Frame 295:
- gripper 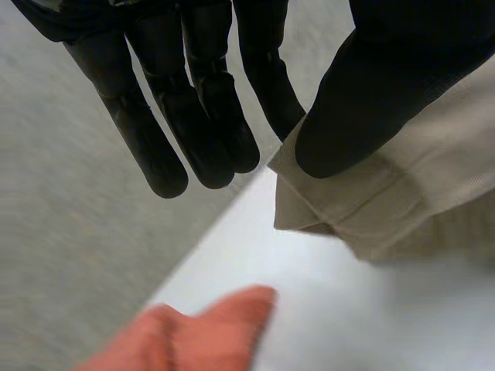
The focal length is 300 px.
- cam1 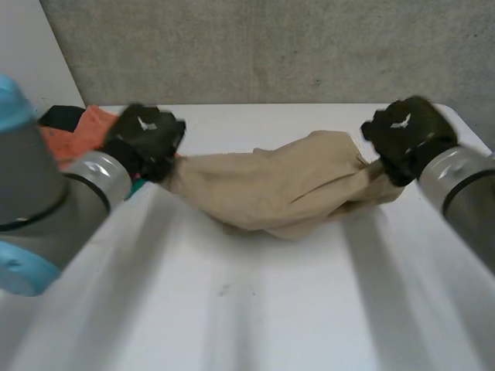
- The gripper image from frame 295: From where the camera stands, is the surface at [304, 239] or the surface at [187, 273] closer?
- the surface at [304, 239]
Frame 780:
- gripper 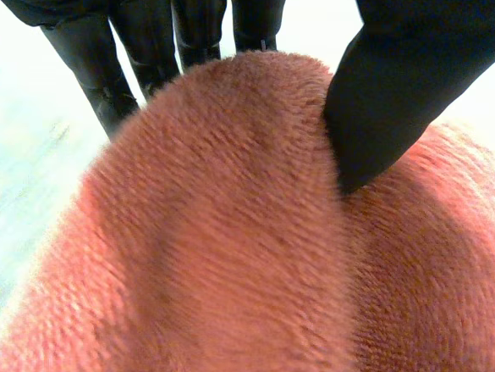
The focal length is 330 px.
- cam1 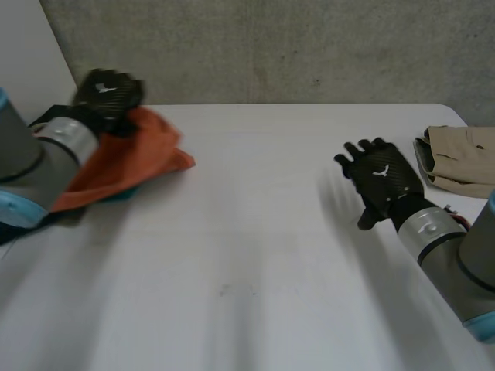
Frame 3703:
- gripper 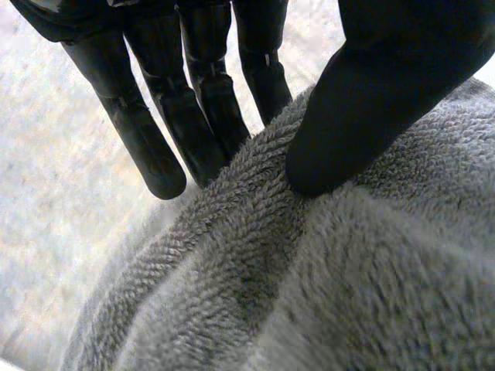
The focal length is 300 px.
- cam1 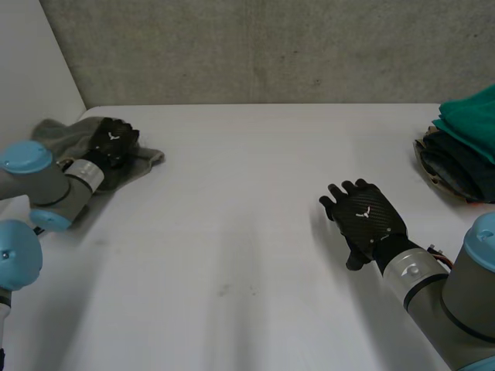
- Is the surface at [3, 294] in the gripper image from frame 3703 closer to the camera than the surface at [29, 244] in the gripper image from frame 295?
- yes
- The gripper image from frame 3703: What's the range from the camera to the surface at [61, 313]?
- 14.7 in
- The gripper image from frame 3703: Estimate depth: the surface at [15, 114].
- 14.9 in
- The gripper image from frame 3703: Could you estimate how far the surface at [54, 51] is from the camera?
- 15.8 in
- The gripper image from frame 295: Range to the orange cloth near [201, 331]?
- 13.5 in
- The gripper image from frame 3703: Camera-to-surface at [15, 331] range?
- 14.1 in
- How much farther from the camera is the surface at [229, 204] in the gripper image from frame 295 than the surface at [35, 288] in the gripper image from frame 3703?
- 13.7 in
